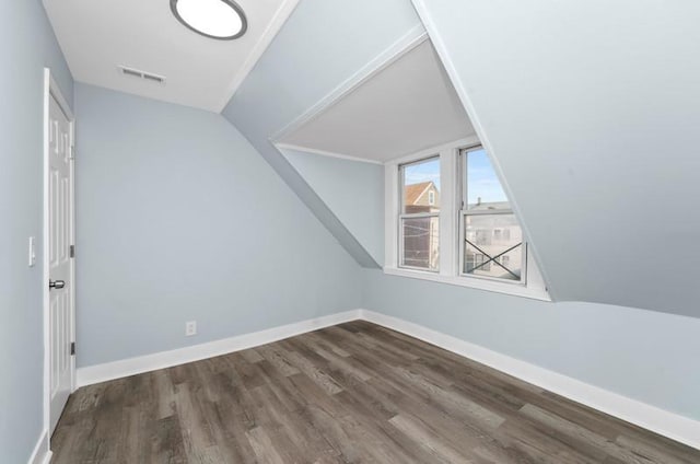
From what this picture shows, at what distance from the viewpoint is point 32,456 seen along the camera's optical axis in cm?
136

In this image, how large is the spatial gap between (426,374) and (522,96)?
2.16 m

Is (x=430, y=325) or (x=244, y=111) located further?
(x=430, y=325)

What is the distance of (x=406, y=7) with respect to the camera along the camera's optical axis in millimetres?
1201

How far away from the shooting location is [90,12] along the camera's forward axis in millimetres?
1555

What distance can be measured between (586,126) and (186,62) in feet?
7.82

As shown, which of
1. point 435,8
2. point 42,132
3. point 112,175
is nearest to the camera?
point 435,8

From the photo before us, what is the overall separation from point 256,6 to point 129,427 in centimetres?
255

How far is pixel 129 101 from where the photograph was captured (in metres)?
2.43

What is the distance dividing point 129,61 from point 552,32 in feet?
8.13

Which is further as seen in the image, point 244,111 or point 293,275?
point 293,275

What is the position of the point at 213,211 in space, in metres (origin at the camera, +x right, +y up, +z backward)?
(-1.32, 0.20, -2.81)

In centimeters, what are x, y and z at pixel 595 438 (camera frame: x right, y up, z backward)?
(145, -122, -171)

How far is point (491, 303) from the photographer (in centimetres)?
256

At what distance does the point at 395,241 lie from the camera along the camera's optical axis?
11.9ft

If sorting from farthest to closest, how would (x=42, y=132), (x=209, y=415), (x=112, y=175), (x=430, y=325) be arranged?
(x=430, y=325) > (x=112, y=175) > (x=209, y=415) > (x=42, y=132)

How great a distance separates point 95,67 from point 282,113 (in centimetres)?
131

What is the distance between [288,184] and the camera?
328cm

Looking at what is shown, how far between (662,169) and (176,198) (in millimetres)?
3197

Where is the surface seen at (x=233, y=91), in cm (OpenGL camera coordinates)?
(-96, 115, -237)

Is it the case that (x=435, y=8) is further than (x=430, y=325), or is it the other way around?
(x=430, y=325)

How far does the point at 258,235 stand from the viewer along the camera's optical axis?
122 inches

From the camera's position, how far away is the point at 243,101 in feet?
8.01
